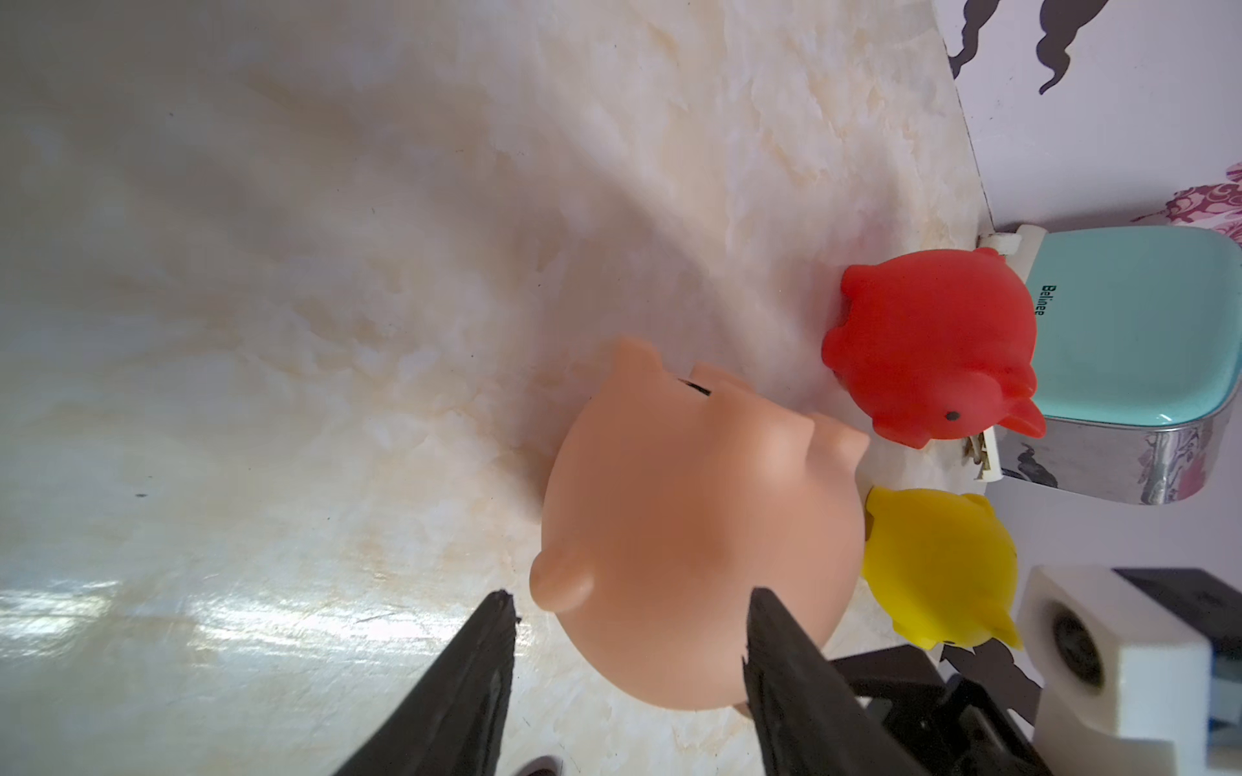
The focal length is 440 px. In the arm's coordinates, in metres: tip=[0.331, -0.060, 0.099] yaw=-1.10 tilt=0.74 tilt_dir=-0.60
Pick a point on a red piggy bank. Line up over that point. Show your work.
Red piggy bank: at (929, 351)
Spot straight below the gripper: (549, 549)
Error right in the image ~ 0.234 m
Error up in the image ~ 0.039 m
Image right, in the arm's axes = (cos(yaw), sin(yaw)) = (cos(-1.10), sin(-1.10)) = (0.454, -0.891)
Image up, in the arm's axes = (-sin(yaw), cos(yaw)) = (0.891, 0.454)
Move = error right * image right + error up * image up = 0.234 * (0.454, -0.891) + 0.039 * (0.891, 0.454) = (0.141, -0.191) m
Goal = tip + move = (0.331, -0.060) + (0.141, -0.191) = (0.472, -0.251) m
Distance to move = sqrt(0.141**2 + (-0.191)**2) = 0.237 m
Lined up before moving (within 0.02 m)? 0.237 >= 0.02, so no
